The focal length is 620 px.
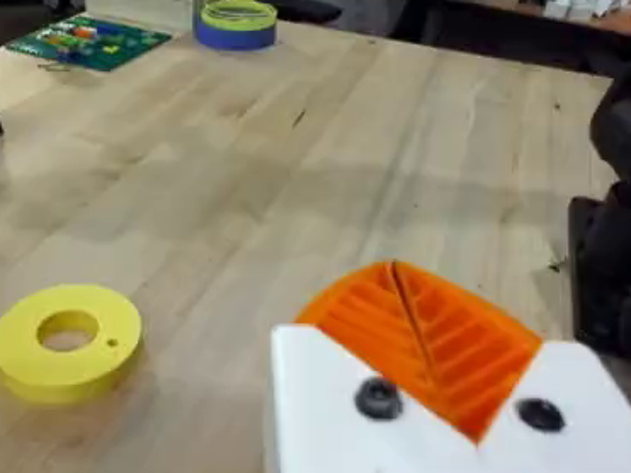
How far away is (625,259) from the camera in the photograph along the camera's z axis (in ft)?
1.470

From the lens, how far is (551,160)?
0.672m

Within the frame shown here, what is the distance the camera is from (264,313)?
42.0cm

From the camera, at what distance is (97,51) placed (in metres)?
0.777

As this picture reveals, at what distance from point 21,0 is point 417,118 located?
2163 millimetres

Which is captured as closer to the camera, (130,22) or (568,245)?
(568,245)

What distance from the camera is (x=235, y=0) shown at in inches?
36.17

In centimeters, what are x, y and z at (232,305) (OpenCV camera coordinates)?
(-5.8, 4.7, 42.2)

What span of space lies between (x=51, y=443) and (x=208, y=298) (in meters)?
0.146

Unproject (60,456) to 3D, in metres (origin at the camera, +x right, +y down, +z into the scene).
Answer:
(-0.132, 0.114, 0.306)

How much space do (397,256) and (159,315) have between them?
19.4cm

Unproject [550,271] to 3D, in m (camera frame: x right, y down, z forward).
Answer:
(0.180, 0.027, 0.506)

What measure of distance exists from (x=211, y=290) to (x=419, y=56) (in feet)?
1.970

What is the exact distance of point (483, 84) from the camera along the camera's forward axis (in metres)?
0.842

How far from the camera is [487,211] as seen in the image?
57.0cm

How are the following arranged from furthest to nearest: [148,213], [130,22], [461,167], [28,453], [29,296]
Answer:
[130,22] → [461,167] → [148,213] → [29,296] → [28,453]

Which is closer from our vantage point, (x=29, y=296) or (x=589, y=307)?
(x=29, y=296)

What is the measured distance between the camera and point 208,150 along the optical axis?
60.3 centimetres

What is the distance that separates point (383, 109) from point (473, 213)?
0.222 m

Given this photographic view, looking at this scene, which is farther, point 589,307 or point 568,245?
point 568,245

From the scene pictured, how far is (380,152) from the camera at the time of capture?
0.643m

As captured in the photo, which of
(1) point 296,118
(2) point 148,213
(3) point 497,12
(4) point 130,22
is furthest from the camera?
(3) point 497,12

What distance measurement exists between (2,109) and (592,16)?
1695mm
